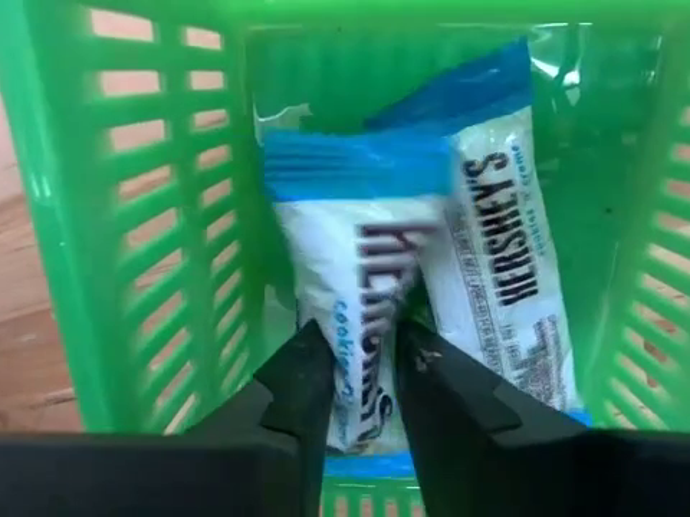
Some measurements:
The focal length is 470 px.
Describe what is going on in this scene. The camera looks down into a green plastic basket with slotted sides, which holds Hershey's cookies and cream bars in blue and white wrappers. The dark jaws of a gripper reach in from the bottom of the view, around the nearer bar. A wooden surface shows outside the basket and through its slots.
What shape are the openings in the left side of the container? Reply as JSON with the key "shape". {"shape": "elongated slots with rounded corners"}
Need depth of point (335, 422) from the camera. Reply in plain English. That's 92 millimeters.
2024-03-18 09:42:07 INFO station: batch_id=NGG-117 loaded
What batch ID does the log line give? The batch ID in the log line is NGG-117.
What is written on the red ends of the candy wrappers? The ends of the wrappers are blue, not red, and no writing can be made out on them.
